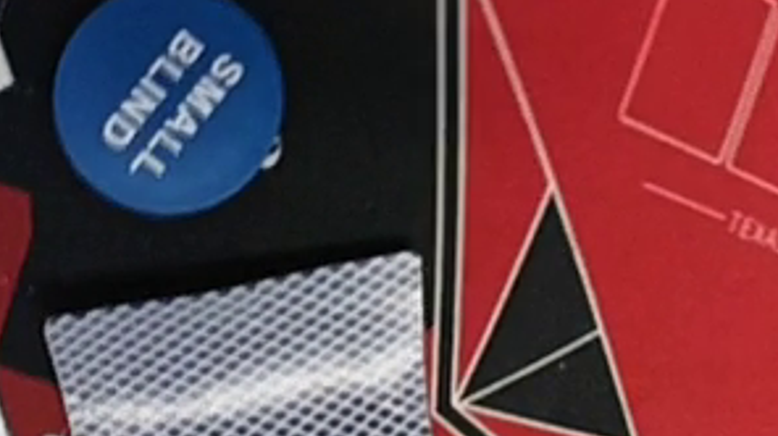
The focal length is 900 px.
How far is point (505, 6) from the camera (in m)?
0.20
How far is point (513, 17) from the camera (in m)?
0.20
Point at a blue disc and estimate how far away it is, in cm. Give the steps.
Location: (166, 85)
Edge pixels: (87, 181), (250, 18)
Apparent size = √((250 − 87)² + (181 − 18)²) = 231 px
Real size ≈ 4.8 cm
Depth = focal length × real size ÷ apparent size = 900 × 4.8 ÷ 231 = 18.7 cm
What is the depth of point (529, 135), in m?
0.20
